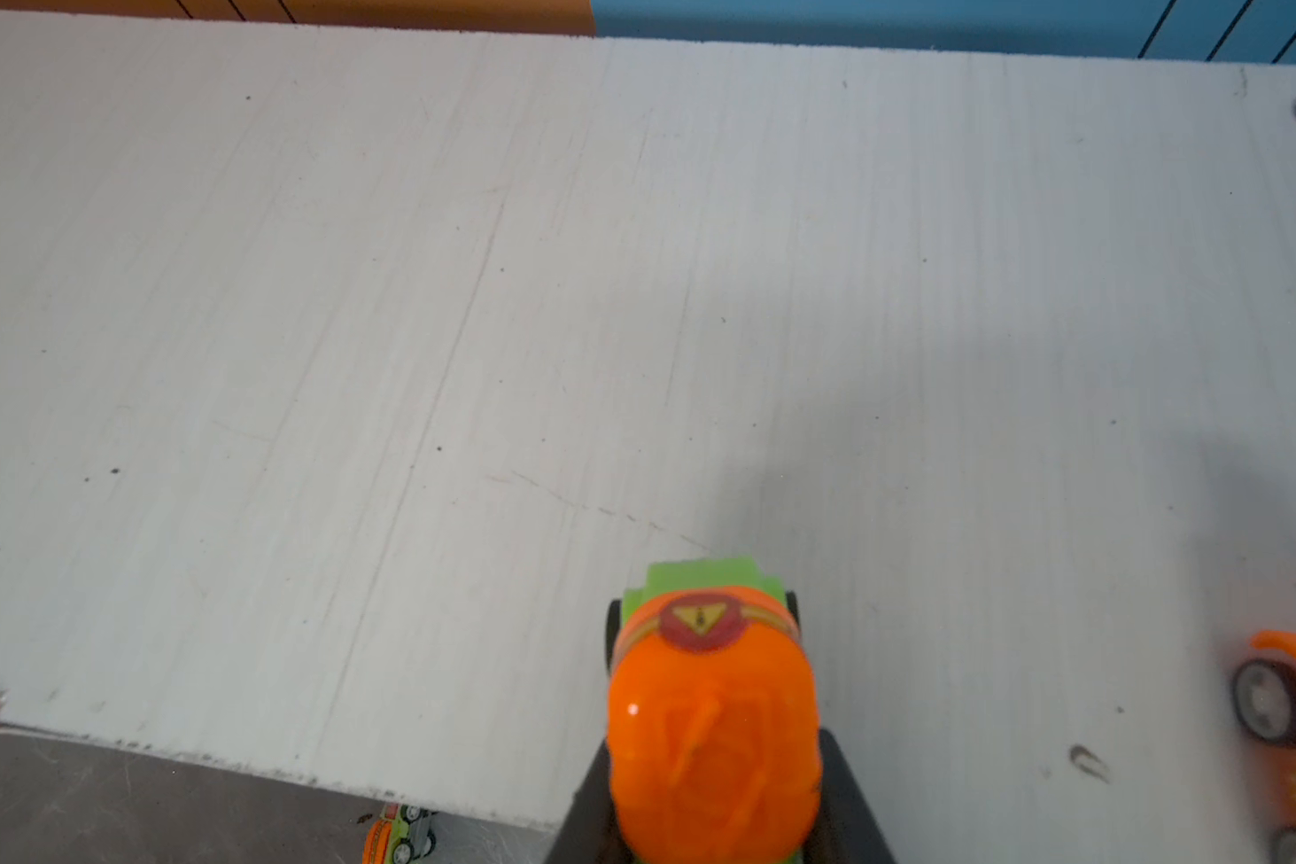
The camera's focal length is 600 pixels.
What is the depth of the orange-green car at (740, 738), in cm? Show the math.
Real span ≈ 2.4 cm
Edge pixels: (608, 748), (818, 733)
Apparent span = √((818 - 608)² + (748 - 733)²) = 211 px
Depth = focal length × real span / apparent span = 600 × 2.4 / 211 = 6.8 cm
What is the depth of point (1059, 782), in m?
0.103
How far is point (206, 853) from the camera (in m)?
0.412
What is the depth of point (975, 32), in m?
0.342
